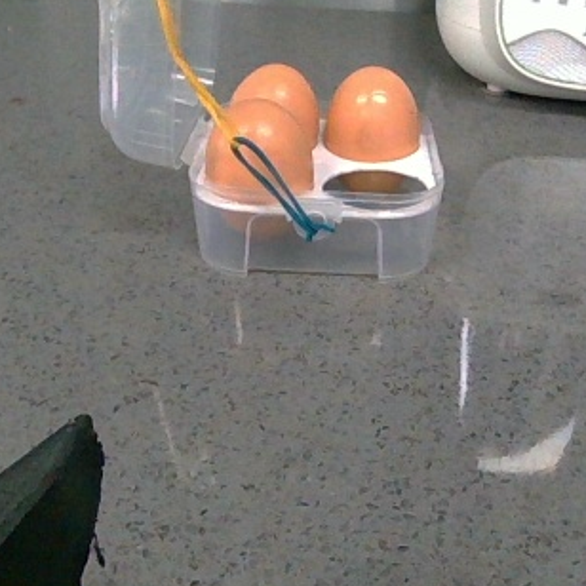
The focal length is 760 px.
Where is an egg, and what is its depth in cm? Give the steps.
Position in the image: (280, 84)
Edge pixels: (247, 76), (318, 113)
Size in pixels = √((318 − 247)² + (113 − 76)²) = 80 px
Physical size ≈ 3.4 cm
Distance = focal length × physical size ÷ size in pixels = 760 × 3.4 ÷ 80 = 32.3 cm
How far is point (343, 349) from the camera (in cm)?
26.6
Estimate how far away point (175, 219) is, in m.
0.34
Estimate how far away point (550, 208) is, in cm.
37.0
